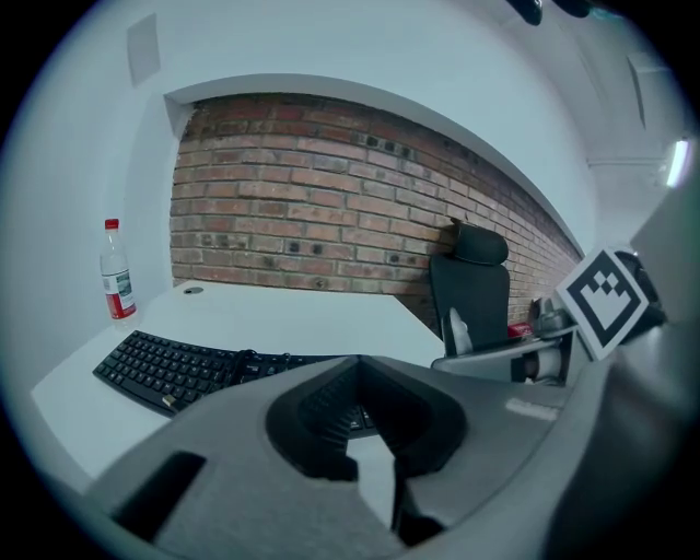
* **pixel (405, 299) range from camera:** 67.5 cm
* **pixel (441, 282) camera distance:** 50.0 cm
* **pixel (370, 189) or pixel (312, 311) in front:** pixel (312, 311)
